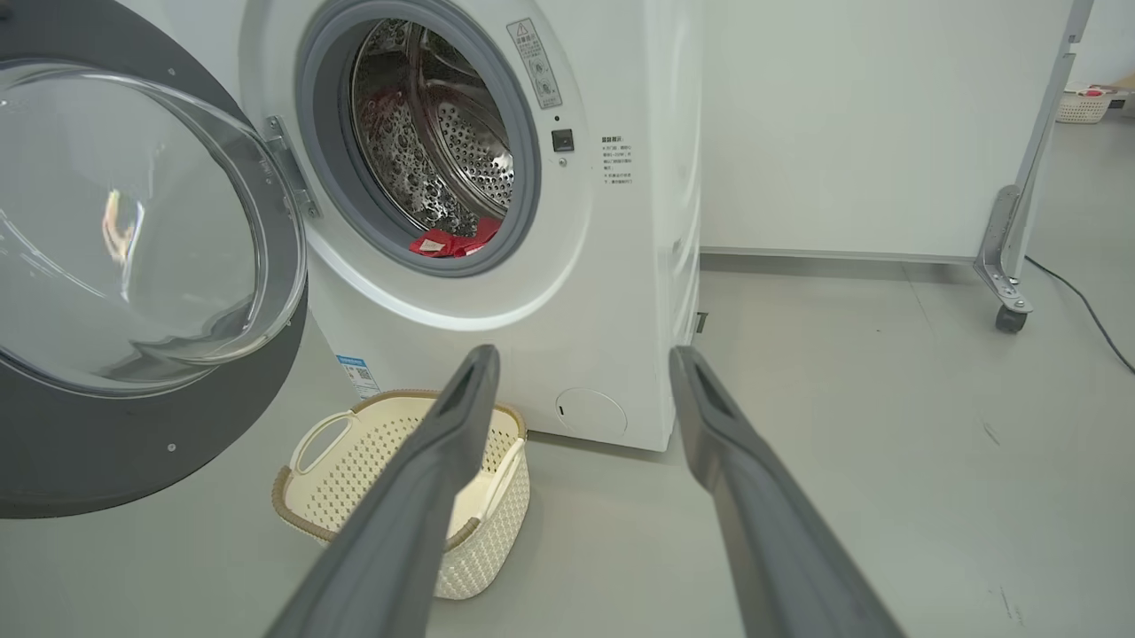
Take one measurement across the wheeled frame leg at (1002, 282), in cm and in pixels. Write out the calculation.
Physical size ≈ 23.8 cm
Opposite edges: (994, 200), (1007, 332)
Apparent size = √((1007 − 994)² + (332 − 200)²) = 133 px
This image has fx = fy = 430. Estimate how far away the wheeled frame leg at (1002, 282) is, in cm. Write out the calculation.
Distance from the camera = focal length × physical size / apparent size = 430 × 23.8 / 133 = 76.9 cm
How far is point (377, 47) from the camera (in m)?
0.492
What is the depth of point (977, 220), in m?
0.769
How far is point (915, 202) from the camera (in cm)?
79.2
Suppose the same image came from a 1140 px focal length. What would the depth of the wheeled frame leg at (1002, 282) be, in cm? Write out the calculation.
Distance from the camera = focal length × physical size / apparent size = 1140 × 23.8 / 133 = 204.0 cm
